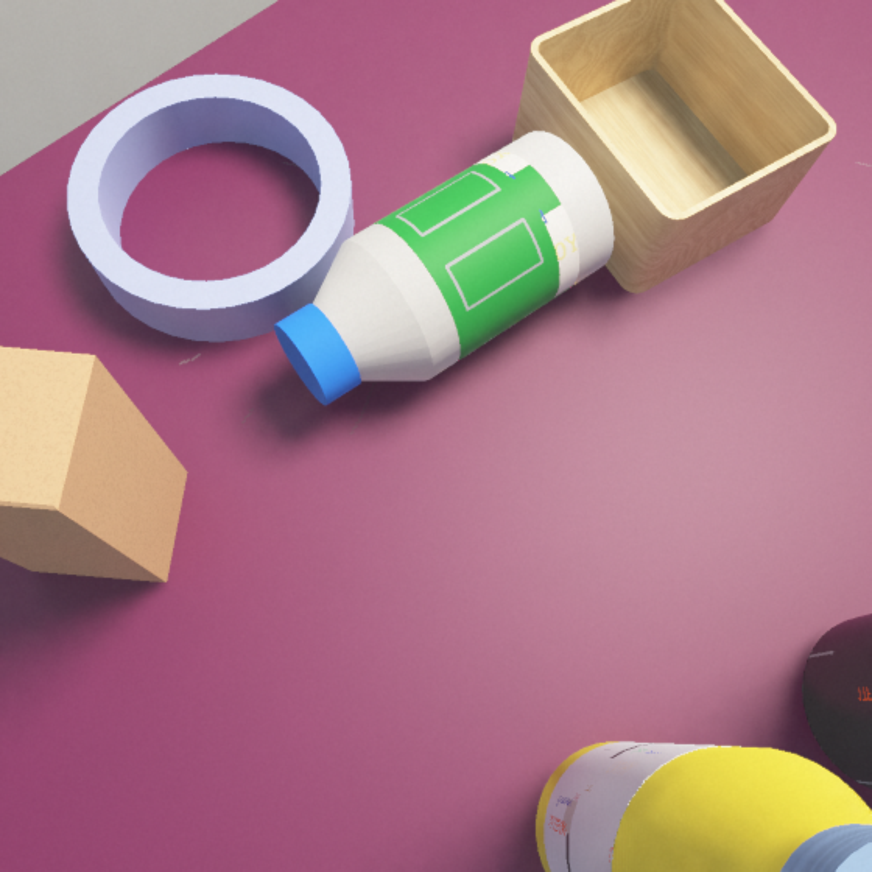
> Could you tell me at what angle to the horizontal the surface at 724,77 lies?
90°
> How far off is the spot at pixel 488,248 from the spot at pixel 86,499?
13.5 cm
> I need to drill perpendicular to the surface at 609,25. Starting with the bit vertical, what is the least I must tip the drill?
90°
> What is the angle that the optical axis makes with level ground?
70°
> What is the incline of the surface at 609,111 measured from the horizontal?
0°
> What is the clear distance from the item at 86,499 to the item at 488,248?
4.8 cm
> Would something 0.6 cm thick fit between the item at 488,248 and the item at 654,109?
yes
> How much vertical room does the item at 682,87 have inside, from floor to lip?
4.5 cm
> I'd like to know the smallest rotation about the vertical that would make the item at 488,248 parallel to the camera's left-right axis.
36°
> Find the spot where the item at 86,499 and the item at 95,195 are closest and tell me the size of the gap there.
4.8 cm
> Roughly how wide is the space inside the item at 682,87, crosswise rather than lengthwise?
6.9 cm
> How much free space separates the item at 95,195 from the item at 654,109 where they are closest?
6.9 cm
